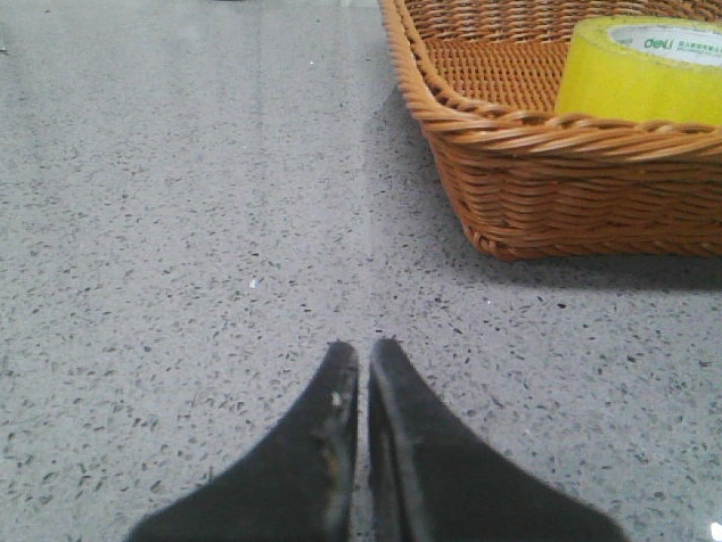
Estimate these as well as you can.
Can you tell me whether the surface at (153,359) or the surface at (665,284) is closer to the camera? Reply in plain English. The closer one is the surface at (153,359).
Can you tell me whether the surface at (74,301) or the surface at (78,386) is closer to the camera? Reply in plain English. The closer one is the surface at (78,386).
Can you tell me whether the surface at (600,355) or the surface at (519,58) is closer to the camera? Reply in plain English. The closer one is the surface at (600,355).
